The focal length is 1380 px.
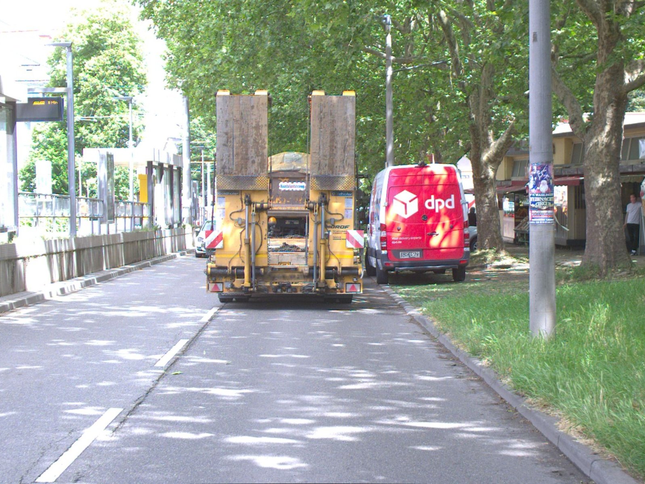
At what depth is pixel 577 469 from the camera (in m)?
8.53

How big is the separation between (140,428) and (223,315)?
37.0 feet

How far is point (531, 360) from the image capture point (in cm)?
1186

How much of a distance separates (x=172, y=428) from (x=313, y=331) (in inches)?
336

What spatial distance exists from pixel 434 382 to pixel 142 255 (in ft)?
88.5

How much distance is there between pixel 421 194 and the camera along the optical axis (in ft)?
97.4

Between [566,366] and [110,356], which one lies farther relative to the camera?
[110,356]

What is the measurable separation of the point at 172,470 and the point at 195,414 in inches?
94.0

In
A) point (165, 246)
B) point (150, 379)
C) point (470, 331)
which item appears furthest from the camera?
point (165, 246)

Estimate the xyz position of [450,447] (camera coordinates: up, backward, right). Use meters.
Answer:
(-1.37, -9.27, 0.85)

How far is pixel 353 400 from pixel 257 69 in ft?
78.8

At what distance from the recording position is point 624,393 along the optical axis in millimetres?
9727

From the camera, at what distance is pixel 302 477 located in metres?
8.23

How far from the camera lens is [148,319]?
66.1 feet

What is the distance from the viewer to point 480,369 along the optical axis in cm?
1393

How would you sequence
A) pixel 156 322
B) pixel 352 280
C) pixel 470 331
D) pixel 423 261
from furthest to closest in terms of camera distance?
pixel 423 261 → pixel 352 280 → pixel 156 322 → pixel 470 331

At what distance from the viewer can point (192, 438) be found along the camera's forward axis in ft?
31.6

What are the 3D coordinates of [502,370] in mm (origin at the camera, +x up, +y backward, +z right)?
(-1188, -12936, 1682)

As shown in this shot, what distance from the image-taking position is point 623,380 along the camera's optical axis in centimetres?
1013

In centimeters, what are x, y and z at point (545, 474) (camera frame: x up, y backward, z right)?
(-141, -842, 135)

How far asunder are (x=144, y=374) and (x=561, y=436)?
5319mm

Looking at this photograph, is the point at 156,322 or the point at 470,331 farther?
the point at 156,322

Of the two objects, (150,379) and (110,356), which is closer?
(150,379)
